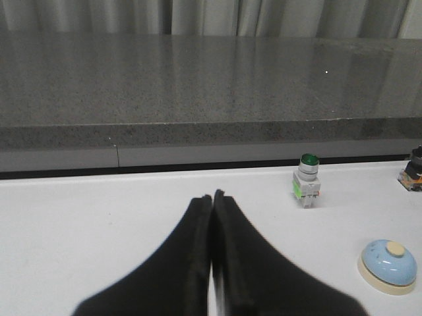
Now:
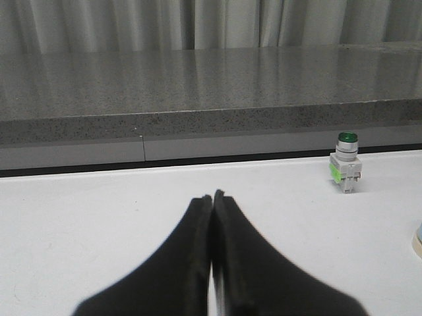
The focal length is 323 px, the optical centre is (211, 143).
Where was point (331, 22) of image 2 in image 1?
[309, 15]
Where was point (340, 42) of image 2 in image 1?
[317, 35]
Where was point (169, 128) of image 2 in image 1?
[143, 139]
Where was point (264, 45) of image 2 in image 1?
[241, 34]
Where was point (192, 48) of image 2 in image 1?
[169, 32]
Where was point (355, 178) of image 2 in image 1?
[314, 195]
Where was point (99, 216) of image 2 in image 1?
[73, 229]
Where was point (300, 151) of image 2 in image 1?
[267, 161]
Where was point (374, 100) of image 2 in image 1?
[338, 118]
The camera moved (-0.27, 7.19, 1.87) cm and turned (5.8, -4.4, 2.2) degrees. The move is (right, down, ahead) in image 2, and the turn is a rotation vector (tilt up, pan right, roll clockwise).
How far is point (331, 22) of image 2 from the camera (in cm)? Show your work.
In image 1: (309, 15)
Lens distortion: small
Corrected for the turn = (309, 15) rotated by (-5.8, 4.4, -2.2) degrees = (328, 45)
Parallax in y = 45 - 22 = 23 px
Pixels from centre = 45 - 143 = -98 px
Depth = (focal length * move down - pixels from centre * move ahead) / parallax = (323 * 7.19 - (-98) * 1.87) / 23 = (2322.37 - (-183.26)) / 23 = 2505.63 / 23 = 108.9 cm
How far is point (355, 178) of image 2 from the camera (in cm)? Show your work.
In image 1: (314, 195)
Lens distortion: small
Corrected for the turn = (314, 195) rotated by (-5.8, 4.4, -2.2) degrees = (347, 227)
Parallax in y = 227 - 178 = 49 px
Pixels from centre = 227 - 143 = 84 px
Depth = (focal length * move down - pixels from centre * move ahead) / parallax = (323 * 7.19 - 84 * 1.87) / 49 = (2322.37 - 157.08) / 49 = 2165.29 / 49 = 44.2 cm
